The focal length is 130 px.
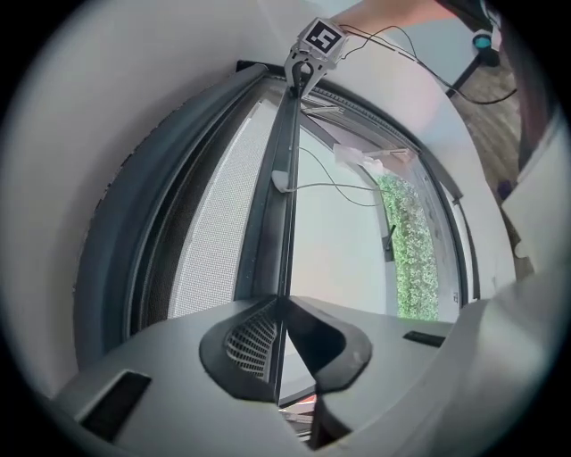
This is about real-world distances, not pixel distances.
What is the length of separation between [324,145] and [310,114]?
14.1cm

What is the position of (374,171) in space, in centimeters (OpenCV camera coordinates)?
(43.5, -27.3, 56.8)

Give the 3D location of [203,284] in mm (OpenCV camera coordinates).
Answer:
(-116, 81, 166)

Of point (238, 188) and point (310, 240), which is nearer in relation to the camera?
point (238, 188)

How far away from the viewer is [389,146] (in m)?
0.490

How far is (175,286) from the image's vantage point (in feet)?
0.487

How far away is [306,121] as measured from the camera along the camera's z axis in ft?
1.444

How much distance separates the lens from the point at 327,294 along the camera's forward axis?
29.8 centimetres

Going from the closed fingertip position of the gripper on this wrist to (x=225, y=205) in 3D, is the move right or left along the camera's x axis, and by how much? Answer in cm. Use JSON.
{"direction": "left", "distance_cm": 11.1}

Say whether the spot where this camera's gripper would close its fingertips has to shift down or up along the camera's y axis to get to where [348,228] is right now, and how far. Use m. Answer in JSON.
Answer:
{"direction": "up", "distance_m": 0.050}

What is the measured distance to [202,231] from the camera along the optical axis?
0.185m

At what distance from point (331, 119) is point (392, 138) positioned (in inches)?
11.12

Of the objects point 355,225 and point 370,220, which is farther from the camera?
point 370,220

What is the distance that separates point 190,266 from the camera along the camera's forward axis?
0.163 m

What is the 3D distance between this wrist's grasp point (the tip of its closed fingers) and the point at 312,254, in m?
0.203

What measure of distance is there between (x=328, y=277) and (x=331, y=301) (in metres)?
0.061

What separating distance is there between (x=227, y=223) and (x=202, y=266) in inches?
3.05

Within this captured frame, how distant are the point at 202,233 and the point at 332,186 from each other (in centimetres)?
42.0

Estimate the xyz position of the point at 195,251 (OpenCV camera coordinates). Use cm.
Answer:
(-13.0, 3.5, 17.3)

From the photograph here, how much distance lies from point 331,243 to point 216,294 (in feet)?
0.971

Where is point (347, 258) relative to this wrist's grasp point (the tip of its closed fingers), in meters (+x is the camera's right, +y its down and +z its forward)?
(0.178, 0.041, 0.271)

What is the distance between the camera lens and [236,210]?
0.226m

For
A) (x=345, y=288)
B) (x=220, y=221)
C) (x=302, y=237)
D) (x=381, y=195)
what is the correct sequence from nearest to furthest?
1. (x=220, y=221)
2. (x=302, y=237)
3. (x=345, y=288)
4. (x=381, y=195)

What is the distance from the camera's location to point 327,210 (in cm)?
38.9

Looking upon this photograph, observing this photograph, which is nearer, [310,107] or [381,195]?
[310,107]

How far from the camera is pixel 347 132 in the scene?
0.496 m

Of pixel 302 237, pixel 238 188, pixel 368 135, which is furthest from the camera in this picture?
pixel 368 135
